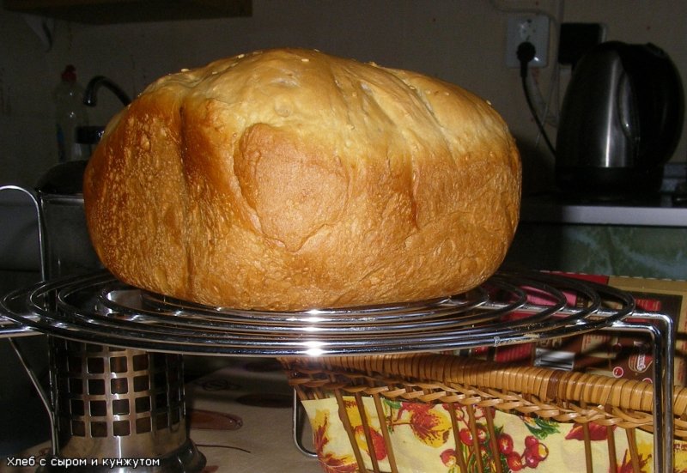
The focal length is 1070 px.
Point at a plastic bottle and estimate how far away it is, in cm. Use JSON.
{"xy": [69, 117], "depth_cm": 152.2}
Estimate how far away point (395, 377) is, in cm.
69.3
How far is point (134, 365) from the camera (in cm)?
71.9
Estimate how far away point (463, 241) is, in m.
0.677
